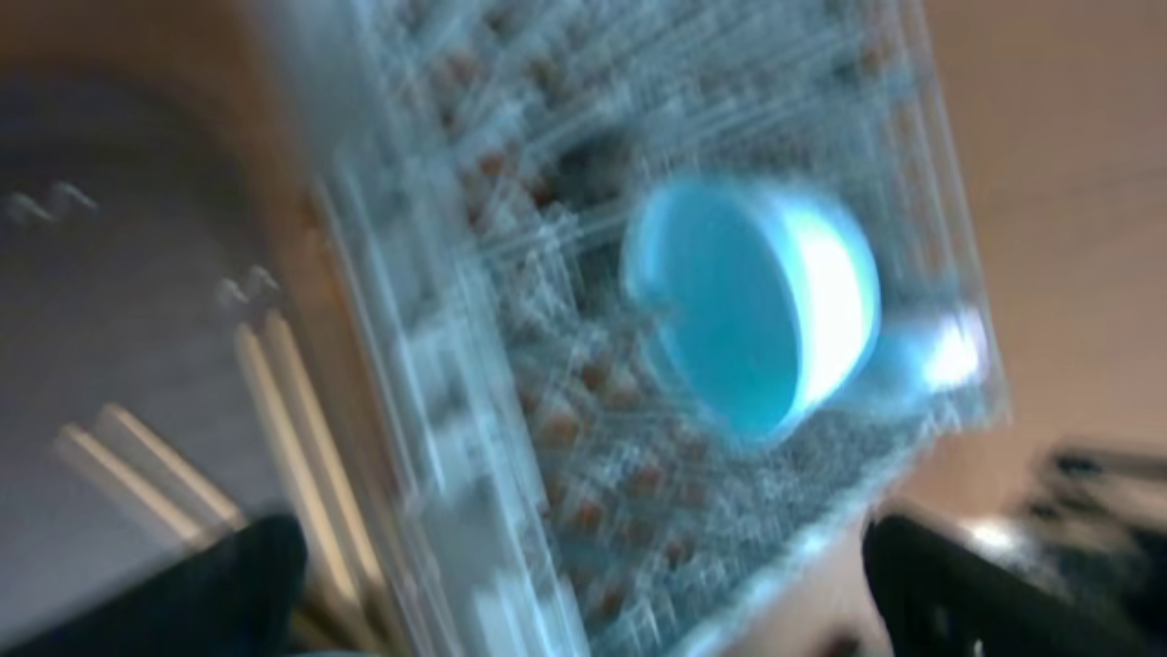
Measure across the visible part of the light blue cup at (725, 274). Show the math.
True span ≈ 11.5 cm
Endpoints: (642, 210), (852, 371)
Span in the image = sqrt((852 - 642)^2 + (371 - 210)^2) = 265 px
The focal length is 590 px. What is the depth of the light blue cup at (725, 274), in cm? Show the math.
Distance from the camera = focal length * true span / span in the image = 590 * 11.5 / 265 = 25.6 cm
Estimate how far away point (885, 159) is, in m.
0.53
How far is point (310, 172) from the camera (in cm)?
27.3
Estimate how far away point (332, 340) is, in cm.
26.8
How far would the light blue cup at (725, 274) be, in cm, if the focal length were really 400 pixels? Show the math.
Distance from the camera = focal length * true span / span in the image = 400 * 11.5 / 265 = 17.4 cm
